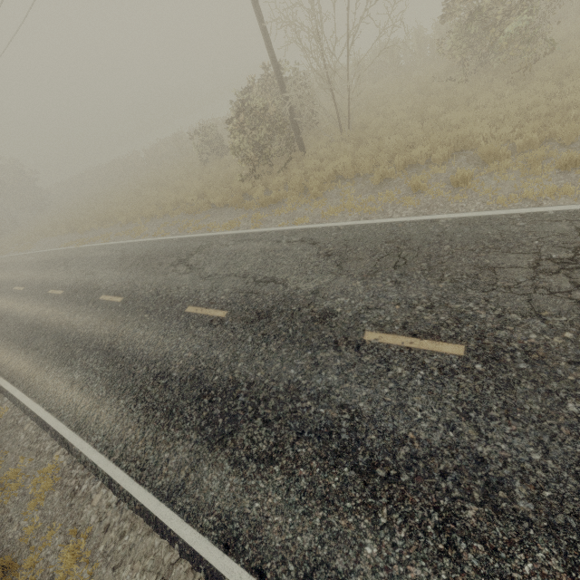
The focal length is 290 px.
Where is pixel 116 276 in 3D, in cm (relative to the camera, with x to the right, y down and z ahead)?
(-687, -52, 1148)

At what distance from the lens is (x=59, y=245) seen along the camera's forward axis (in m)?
20.4

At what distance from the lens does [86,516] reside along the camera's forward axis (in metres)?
5.05

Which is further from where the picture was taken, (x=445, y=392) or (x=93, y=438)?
(x=93, y=438)

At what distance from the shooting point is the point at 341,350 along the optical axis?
508 centimetres

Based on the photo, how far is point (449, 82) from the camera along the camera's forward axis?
1233 cm

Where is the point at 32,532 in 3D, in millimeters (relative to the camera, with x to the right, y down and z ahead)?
(-4633, 4356, 5211)

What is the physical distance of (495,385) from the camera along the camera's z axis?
3.79 metres

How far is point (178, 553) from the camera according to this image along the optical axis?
160 inches

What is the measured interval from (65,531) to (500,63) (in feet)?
60.9

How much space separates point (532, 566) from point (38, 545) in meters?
7.25

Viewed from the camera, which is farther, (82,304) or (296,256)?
(82,304)

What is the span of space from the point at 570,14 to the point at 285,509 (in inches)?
834

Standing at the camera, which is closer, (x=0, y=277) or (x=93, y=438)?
(x=93, y=438)

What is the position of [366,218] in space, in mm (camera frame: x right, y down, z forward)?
(2121, -1970, 8031)

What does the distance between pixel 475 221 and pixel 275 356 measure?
5068 millimetres

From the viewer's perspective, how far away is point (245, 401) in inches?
202

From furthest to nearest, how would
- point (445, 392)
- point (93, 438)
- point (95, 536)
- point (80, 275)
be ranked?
point (80, 275) > point (93, 438) > point (95, 536) > point (445, 392)

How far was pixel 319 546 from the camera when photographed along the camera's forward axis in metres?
3.40

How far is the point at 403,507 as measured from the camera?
333 cm

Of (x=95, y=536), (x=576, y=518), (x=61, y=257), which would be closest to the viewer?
(x=576, y=518)

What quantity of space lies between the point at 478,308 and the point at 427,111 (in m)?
9.86
